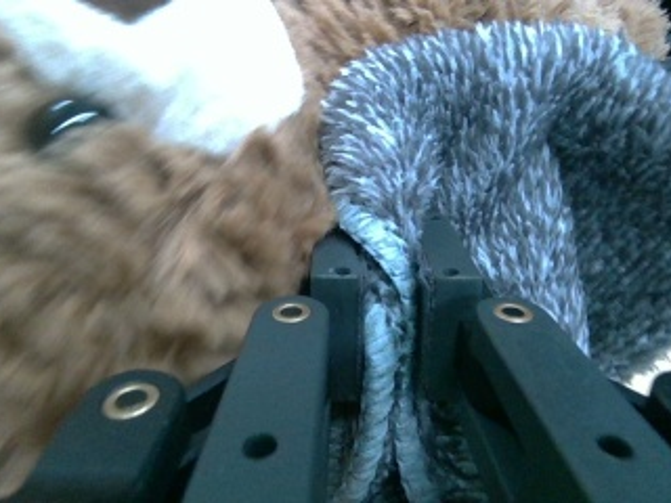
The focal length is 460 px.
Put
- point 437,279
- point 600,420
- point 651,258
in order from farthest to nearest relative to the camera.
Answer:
point 651,258 → point 437,279 → point 600,420

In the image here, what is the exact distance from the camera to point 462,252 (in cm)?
8.9

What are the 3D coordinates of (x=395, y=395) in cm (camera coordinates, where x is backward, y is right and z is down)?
(-8.7, 1.1, 2.7)

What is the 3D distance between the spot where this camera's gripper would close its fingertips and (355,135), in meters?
0.022

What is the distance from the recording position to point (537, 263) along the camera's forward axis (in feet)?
0.373

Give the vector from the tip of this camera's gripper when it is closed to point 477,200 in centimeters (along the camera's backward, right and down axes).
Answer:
(-0.9, 2.9, -0.9)

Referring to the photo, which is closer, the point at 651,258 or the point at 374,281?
the point at 374,281

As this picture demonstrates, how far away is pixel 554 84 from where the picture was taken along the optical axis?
0.116 m

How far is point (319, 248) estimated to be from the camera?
0.299ft

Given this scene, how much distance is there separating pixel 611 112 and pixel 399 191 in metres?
0.065

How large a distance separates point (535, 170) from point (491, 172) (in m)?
0.014

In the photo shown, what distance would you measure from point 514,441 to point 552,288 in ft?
0.188

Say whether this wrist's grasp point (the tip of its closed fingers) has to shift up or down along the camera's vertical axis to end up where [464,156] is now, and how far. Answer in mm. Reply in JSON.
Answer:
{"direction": "up", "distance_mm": 20}

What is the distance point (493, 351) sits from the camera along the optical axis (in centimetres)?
6.6

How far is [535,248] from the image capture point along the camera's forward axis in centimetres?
11.4

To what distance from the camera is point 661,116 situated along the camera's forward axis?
0.109 meters

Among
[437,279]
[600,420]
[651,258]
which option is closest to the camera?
[600,420]

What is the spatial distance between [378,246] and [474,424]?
3.6 centimetres

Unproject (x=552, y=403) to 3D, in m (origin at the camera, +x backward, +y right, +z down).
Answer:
(-0.055, 0.027, 0.019)

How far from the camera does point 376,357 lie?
0.277 ft

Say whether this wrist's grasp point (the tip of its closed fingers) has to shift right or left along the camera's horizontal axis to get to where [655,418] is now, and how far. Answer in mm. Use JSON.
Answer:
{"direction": "right", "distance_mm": 35}

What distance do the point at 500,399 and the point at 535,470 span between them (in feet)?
0.037

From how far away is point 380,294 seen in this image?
8.8cm

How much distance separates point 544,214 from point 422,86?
4.6 centimetres

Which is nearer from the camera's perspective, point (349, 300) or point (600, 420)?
point (600, 420)

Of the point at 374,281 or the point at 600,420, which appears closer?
the point at 600,420

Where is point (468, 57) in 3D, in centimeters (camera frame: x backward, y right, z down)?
(-11.4, 3.4, -4.9)
